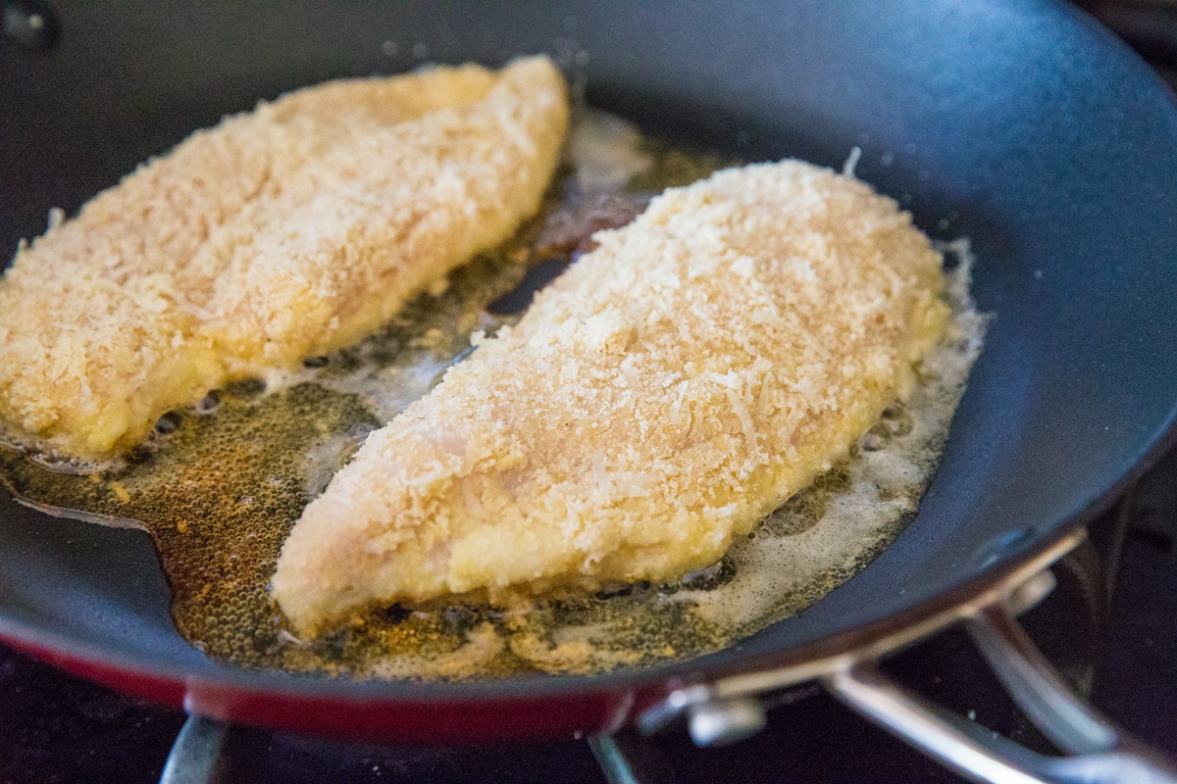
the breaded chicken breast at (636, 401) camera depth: 31.3 cm
